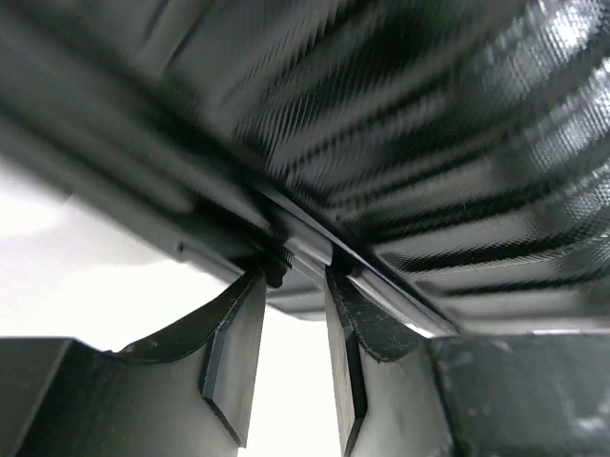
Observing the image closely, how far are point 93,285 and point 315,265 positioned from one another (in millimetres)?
119

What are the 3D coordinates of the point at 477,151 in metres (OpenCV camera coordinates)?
(0.042, -0.020, 0.092)

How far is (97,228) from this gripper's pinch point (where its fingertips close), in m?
0.113

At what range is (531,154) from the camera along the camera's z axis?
89 mm

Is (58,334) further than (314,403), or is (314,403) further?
(314,403)

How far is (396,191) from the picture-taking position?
0.108 metres

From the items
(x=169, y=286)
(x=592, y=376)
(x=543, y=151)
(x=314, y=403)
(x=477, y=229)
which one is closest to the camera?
(x=592, y=376)

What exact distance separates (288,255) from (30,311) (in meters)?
0.124

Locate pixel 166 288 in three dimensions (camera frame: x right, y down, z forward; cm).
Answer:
(-8.0, 3.1, 20.9)

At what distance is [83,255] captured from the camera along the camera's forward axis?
18.6cm

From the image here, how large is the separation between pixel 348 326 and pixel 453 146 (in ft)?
0.167

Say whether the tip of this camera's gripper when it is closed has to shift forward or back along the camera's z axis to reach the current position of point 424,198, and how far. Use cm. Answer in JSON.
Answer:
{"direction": "back", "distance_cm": 4.2}

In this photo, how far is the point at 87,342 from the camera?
0.179m

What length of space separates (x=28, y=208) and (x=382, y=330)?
0.178m

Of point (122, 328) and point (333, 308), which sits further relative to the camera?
point (122, 328)

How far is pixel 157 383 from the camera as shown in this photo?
49mm

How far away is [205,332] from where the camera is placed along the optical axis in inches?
3.25

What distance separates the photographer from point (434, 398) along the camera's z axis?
3.6 centimetres

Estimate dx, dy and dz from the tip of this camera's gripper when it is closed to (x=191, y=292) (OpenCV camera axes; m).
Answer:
(-0.062, 0.018, 0.068)

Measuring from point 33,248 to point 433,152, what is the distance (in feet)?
0.593

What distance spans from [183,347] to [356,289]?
0.059 meters

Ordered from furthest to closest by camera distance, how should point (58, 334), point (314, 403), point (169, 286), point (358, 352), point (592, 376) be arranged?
point (314, 403)
point (169, 286)
point (58, 334)
point (358, 352)
point (592, 376)

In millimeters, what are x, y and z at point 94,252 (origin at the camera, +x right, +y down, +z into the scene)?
(-109, 10, 189)

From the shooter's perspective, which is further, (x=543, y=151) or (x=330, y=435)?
(x=330, y=435)

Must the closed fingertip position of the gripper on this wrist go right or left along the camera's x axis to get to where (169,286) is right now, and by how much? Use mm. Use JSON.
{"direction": "left", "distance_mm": 73}

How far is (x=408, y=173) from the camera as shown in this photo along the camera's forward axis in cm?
10.2

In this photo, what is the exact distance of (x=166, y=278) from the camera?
21.0 cm
